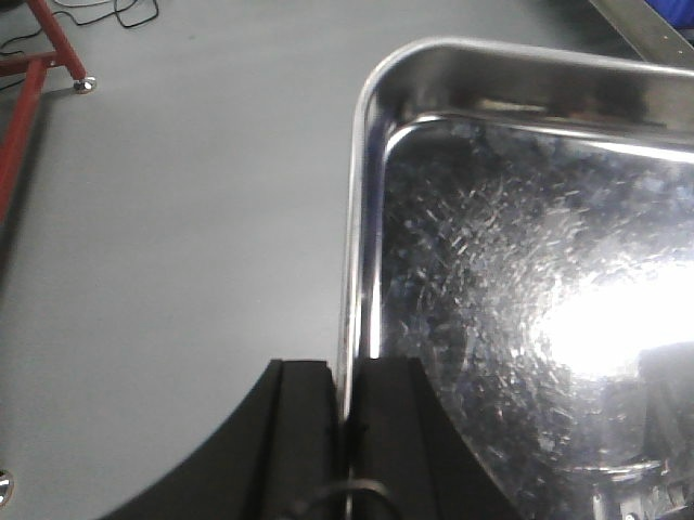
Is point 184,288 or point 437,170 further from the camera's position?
point 184,288

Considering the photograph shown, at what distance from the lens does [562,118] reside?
19.6cm

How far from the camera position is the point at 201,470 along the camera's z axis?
0.080 m

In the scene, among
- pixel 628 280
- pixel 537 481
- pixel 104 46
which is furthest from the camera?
pixel 104 46

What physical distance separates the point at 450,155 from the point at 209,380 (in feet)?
3.928

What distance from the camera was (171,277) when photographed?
1429 mm

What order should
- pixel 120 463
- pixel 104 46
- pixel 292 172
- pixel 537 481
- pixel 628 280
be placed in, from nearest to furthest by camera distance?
pixel 537 481, pixel 628 280, pixel 120 463, pixel 292 172, pixel 104 46

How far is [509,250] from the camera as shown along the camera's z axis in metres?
0.160

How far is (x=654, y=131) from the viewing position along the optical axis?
0.207 m

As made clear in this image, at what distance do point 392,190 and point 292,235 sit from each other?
1228mm

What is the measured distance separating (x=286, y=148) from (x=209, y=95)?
430 mm

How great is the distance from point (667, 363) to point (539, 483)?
77 mm

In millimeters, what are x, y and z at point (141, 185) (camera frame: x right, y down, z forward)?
(-586, -155, 1646)

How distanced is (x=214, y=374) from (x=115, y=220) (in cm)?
60.7

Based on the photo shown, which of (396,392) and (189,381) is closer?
(396,392)

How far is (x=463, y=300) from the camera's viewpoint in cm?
15.3

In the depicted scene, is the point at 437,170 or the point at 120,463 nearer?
the point at 437,170

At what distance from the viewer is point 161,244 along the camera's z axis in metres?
1.488

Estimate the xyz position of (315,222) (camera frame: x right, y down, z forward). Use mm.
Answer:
(-52, -39, 1486)

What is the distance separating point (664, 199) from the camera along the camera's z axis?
201 millimetres

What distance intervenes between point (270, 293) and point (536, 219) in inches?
48.38

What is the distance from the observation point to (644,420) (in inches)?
6.74

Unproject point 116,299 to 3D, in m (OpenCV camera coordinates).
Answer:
(-0.536, 0.156, 1.335)
